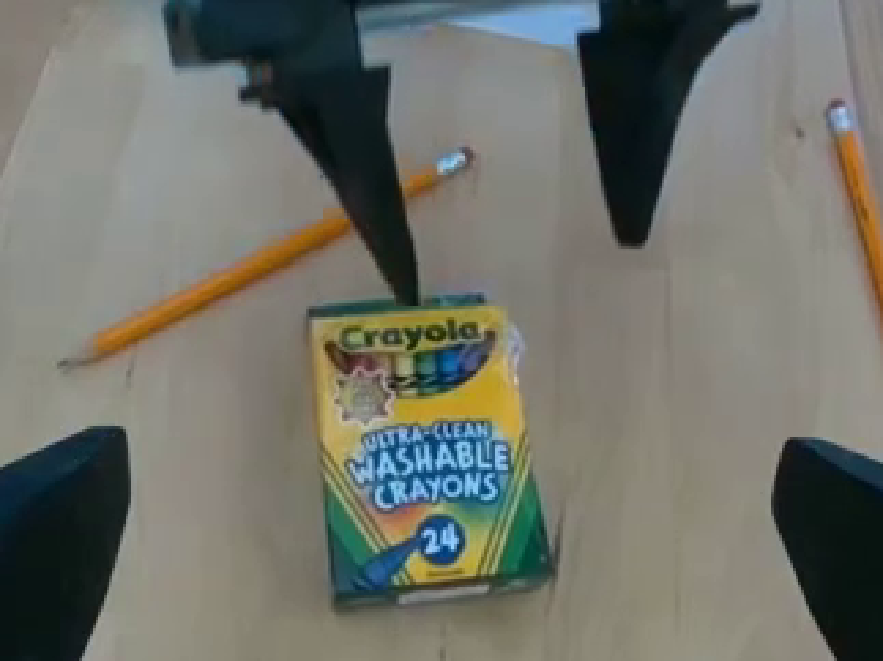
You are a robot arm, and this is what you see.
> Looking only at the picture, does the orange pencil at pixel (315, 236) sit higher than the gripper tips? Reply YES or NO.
YES
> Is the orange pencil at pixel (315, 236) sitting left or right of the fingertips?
left
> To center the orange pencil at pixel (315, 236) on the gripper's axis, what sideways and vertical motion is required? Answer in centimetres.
3.5 cm to the left, 3.4 cm down
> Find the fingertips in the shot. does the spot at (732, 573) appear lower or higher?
lower
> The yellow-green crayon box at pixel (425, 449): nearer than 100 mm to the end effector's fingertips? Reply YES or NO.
NO
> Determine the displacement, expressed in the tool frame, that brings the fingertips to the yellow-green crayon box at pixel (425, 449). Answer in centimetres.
0.6 cm to the right, 8.5 cm down, 16.8 cm forward
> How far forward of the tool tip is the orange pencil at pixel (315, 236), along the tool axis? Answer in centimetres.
about 25.6 cm
